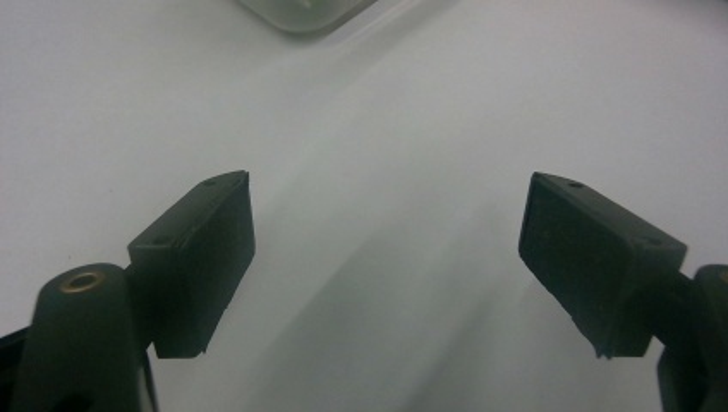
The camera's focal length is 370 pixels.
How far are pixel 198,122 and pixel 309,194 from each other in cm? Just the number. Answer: 6.8
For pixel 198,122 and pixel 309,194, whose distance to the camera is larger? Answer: pixel 198,122
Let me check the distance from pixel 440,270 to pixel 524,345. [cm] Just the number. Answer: 3.3
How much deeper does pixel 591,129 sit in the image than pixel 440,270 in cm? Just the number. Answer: 2.0
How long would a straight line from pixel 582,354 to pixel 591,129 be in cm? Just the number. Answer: 8.5
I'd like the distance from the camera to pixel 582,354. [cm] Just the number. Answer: 10.7
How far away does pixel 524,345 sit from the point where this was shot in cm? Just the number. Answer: 11.0
